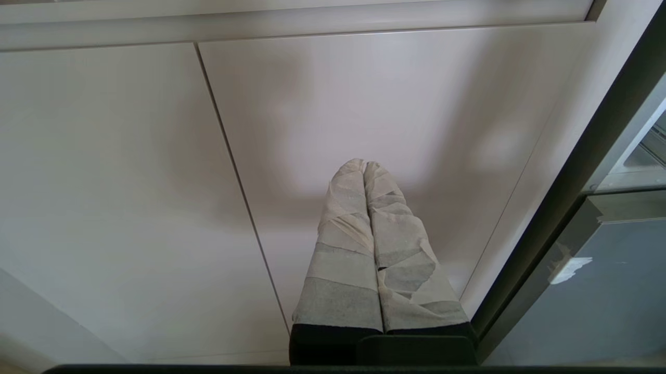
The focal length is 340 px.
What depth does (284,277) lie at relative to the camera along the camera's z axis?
2.520 feet

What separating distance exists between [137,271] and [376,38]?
650 millimetres

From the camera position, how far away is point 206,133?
463mm

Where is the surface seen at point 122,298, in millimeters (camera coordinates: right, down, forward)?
(-478, 247, 793)

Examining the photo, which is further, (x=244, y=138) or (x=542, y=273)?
(x=542, y=273)

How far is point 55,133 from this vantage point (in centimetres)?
44.7

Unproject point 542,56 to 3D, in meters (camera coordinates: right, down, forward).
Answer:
(0.258, -0.164, 0.413)

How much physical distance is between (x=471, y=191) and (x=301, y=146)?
0.307 metres

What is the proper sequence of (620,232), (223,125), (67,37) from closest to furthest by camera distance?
(67,37) → (223,125) → (620,232)

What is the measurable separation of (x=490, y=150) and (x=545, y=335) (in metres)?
0.649

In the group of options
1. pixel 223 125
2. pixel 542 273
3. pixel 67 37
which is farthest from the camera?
pixel 542 273

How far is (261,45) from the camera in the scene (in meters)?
0.380

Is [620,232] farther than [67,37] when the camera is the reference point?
Yes

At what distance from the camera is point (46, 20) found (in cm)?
34.2

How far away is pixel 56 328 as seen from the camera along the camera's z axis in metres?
0.814

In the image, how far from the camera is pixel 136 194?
542 millimetres

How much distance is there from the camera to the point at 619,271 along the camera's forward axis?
0.657 meters

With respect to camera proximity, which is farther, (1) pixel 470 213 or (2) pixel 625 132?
(1) pixel 470 213

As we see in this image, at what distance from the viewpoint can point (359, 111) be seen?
0.454m

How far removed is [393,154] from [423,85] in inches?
4.50

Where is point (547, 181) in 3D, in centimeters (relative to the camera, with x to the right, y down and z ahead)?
(37.1, -1.8, 58.2)

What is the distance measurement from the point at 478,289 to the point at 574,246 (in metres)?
0.309

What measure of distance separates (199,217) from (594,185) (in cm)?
67.2
